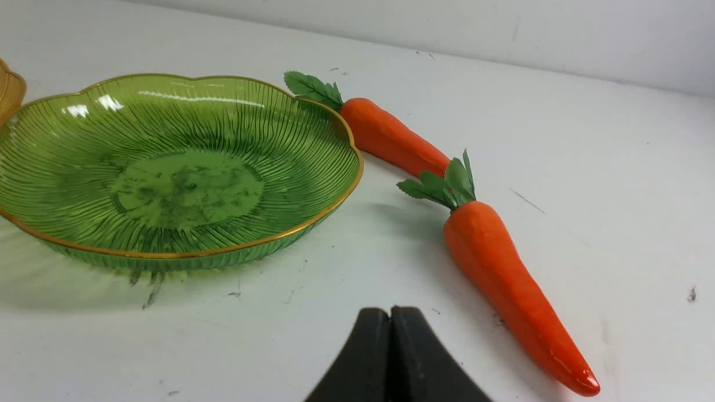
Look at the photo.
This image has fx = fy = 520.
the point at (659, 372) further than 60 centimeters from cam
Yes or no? no
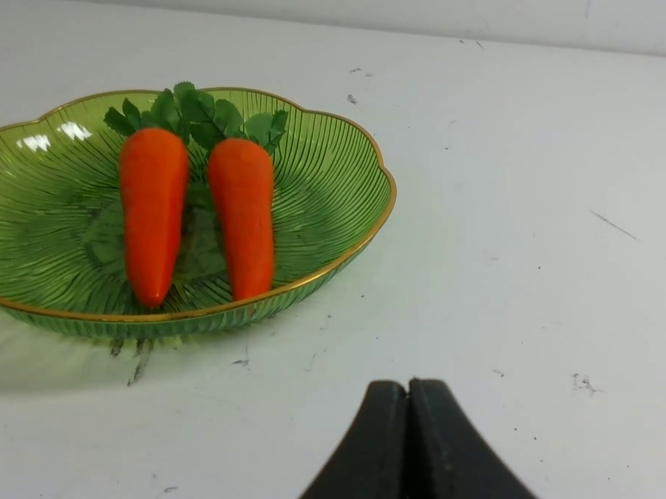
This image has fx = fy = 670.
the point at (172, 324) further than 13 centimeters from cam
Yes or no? yes
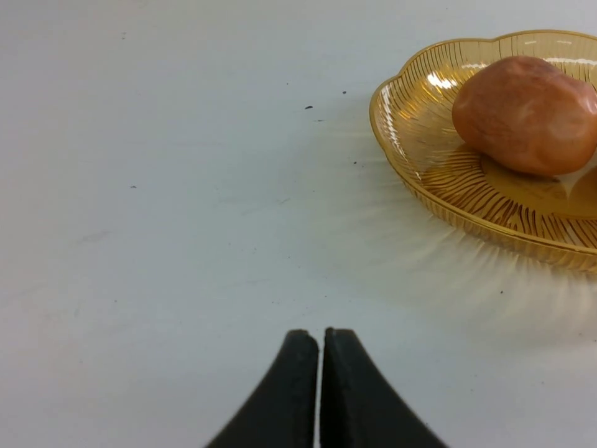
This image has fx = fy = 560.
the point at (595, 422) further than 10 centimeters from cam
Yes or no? yes
